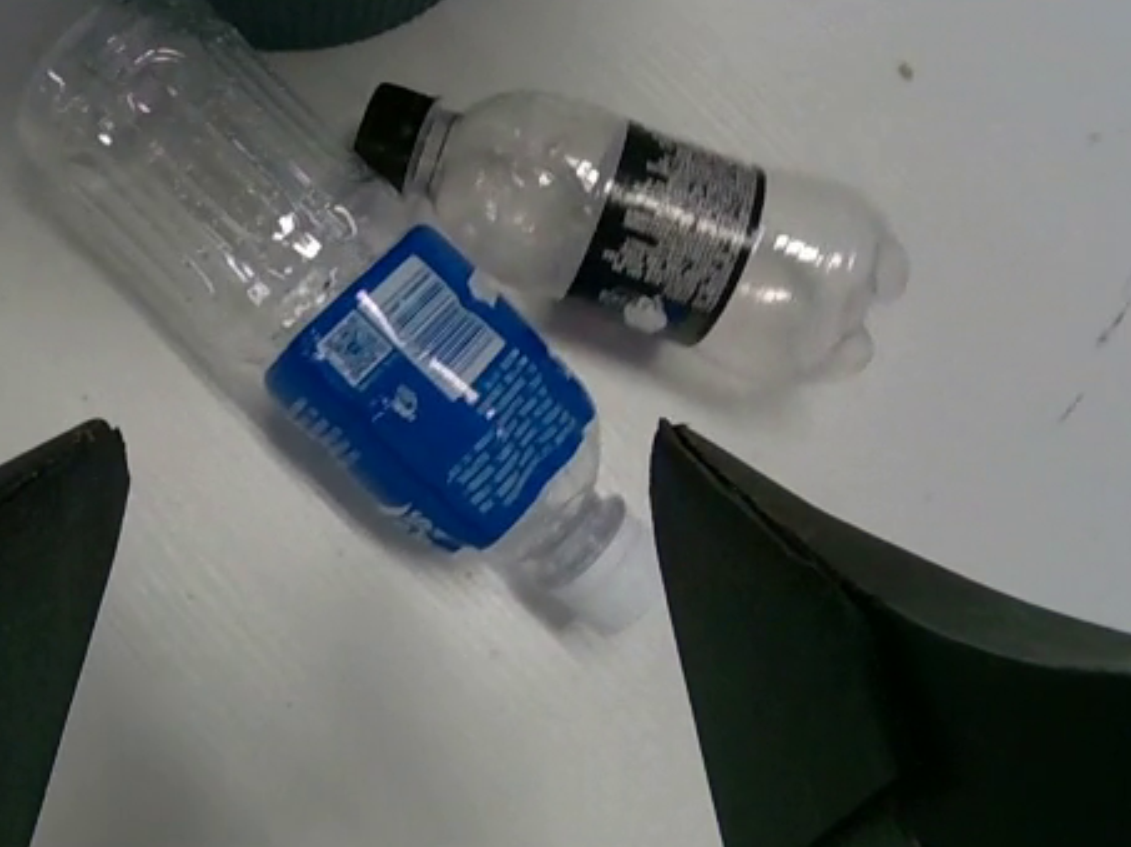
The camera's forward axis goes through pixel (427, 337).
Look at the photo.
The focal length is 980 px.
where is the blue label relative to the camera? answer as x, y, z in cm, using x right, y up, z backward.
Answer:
(-0.2, -1.0, -23.5)
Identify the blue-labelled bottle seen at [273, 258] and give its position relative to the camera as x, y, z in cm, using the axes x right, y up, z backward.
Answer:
(-3.8, 2.0, -24.3)
